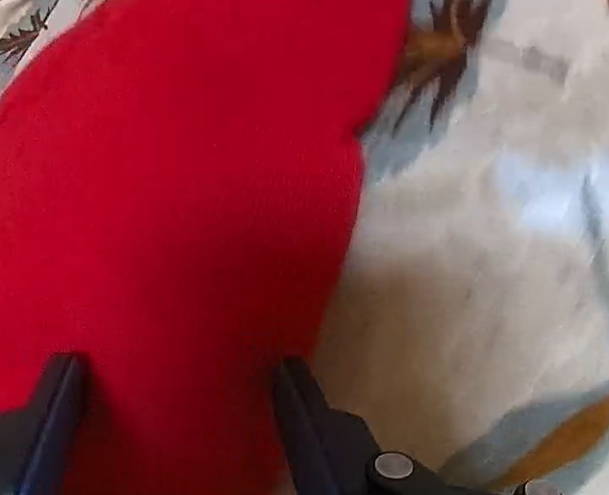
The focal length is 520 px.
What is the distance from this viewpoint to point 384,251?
0.173 m

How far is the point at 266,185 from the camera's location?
14.1cm

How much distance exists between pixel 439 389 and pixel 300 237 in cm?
6.1

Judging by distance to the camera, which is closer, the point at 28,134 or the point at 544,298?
the point at 544,298

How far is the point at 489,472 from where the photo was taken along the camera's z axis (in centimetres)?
12.9

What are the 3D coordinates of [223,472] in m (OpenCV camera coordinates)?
(-0.017, 0.052, 0.112)

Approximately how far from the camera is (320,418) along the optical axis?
0.301ft

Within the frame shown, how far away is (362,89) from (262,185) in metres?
0.061

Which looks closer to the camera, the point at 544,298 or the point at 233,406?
the point at 233,406

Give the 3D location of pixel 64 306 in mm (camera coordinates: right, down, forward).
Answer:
(-62, 16, 125)

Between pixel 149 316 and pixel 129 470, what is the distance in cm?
3.7

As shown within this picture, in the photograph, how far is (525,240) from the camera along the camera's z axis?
154 mm

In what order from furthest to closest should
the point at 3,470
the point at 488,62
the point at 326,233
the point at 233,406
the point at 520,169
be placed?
1. the point at 488,62
2. the point at 520,169
3. the point at 326,233
4. the point at 233,406
5. the point at 3,470

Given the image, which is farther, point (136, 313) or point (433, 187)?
point (433, 187)

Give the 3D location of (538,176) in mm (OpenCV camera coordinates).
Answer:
(79, -22, 160)

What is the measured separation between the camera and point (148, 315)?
0.387 feet

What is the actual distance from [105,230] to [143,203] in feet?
0.043

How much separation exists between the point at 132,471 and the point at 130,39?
0.500 feet

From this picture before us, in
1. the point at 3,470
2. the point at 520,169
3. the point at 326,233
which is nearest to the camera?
the point at 3,470

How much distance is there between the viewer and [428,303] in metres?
0.159

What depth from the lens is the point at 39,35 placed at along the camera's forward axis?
0.363 meters

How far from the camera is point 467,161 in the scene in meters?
0.175
